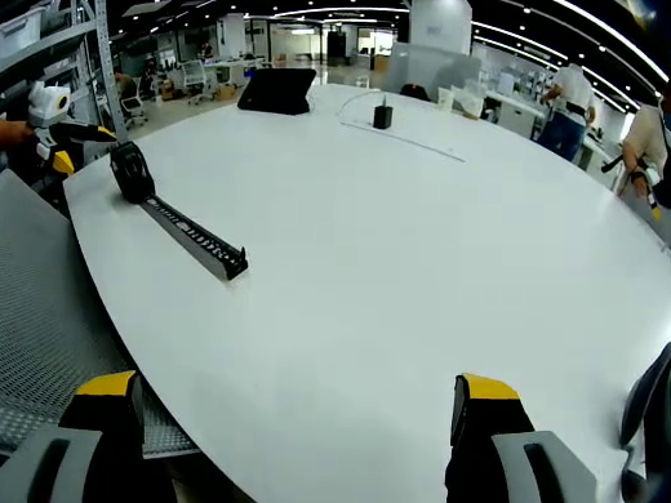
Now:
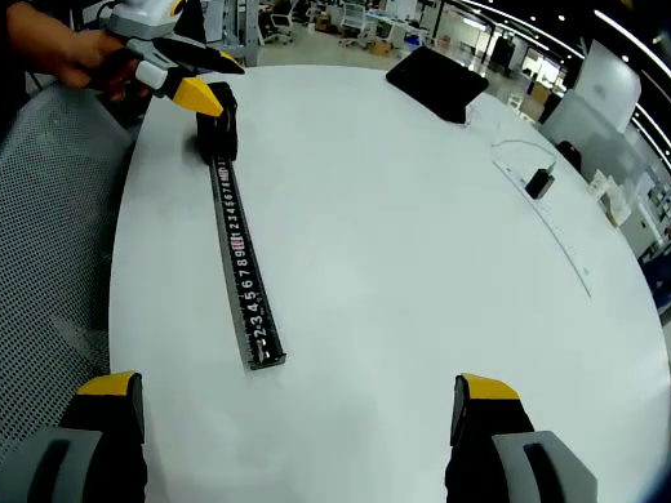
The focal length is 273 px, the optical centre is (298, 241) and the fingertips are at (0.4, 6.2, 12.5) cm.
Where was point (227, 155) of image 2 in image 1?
[149, 192]
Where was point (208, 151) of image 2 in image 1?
[133, 196]
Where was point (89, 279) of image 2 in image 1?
[81, 298]
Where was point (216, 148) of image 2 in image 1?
[139, 192]
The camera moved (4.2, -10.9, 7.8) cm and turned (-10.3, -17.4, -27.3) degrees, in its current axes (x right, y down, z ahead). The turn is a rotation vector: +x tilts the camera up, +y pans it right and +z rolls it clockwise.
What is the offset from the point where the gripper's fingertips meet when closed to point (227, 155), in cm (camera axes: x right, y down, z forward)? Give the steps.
Match in image 1: (149, 192)
Lens distortion: too large to triangulate
Estimated depth: about 29.4 cm
Right of the camera: about -8.1 cm
Down from the camera: about -9.9 cm
From the fingertips = (right, down, depth) - fingertips = (-8.1, -9.9, 29.4) - (0.4, 6.2, 12.5) = (-8.5, -16.1, 16.9) cm
Would the fingertips close on that exact spot? no
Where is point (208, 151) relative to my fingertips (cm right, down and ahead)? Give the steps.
Match in image 1: (133, 196)
Lens distortion: too large to triangulate
Estimated depth: about 29.6 cm
Right of the camera: about -10.6 cm
Down from the camera: about -10.6 cm
From the fingertips = (right, down, depth) - fingertips = (-10.6, -10.6, 29.6) - (0.4, 6.2, 12.5) = (-11.0, -16.8, 17.1) cm
Would the fingertips close on that exact spot? no
